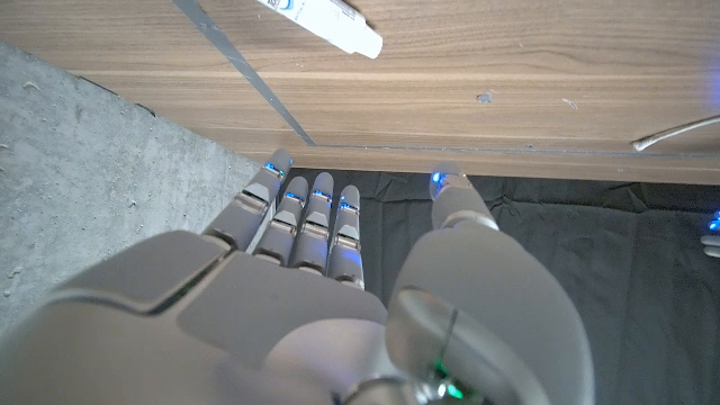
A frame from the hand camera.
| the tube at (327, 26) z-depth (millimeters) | 173 |
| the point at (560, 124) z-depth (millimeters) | 356 |
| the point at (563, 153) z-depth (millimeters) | 490 |
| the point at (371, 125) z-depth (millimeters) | 402 |
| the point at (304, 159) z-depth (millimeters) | 658 |
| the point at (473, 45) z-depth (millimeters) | 213 |
